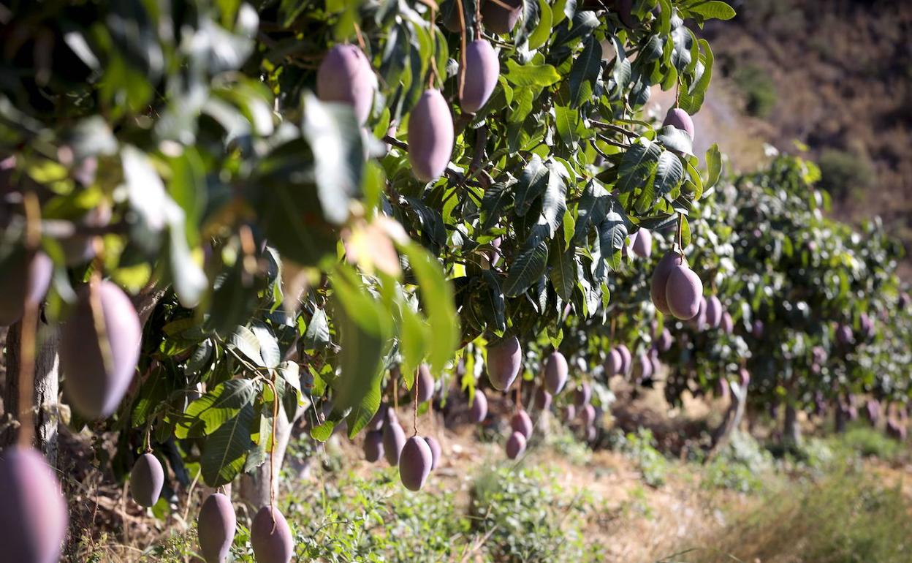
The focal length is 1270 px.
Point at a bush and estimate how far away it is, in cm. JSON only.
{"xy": [527, 516], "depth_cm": 346.9}
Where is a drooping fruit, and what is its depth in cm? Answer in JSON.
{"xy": [88, 346], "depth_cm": 125.3}
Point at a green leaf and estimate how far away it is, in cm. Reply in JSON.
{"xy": [227, 449], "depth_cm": 174.9}
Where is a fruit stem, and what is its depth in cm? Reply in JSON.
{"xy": [29, 324], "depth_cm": 121.0}
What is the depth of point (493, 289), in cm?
192.2
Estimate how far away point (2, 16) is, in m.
1.330
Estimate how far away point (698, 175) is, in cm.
194.1
